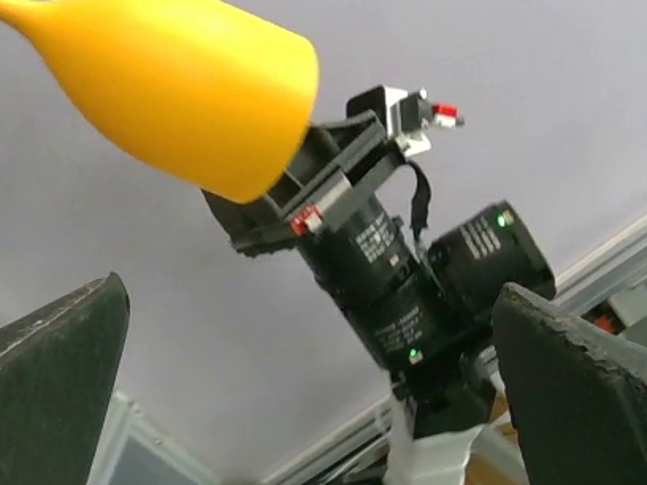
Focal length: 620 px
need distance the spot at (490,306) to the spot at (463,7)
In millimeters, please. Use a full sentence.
The spot at (490,306) and the spot at (463,7) sit about 324 millimeters from each other.
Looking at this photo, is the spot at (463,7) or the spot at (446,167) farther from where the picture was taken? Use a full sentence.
Checking the spot at (463,7) against the spot at (446,167), the farther from the camera turns out to be the spot at (446,167).
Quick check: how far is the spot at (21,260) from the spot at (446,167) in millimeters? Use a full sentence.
A string stretched from the spot at (21,260) to the spot at (446,167) would measure 486 millimeters.
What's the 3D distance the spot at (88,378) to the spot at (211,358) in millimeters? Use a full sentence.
The straight-line distance between the spot at (88,378) and the spot at (211,358) is 663 millimeters.
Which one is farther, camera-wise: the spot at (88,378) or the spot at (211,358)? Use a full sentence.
Comparing how far the spot at (88,378) and the spot at (211,358) are from the camera, the farther is the spot at (211,358).
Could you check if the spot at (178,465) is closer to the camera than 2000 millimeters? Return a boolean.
true
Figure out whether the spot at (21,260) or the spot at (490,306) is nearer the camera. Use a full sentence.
Between the spot at (490,306) and the spot at (21,260), the one more in the foreground is the spot at (490,306).
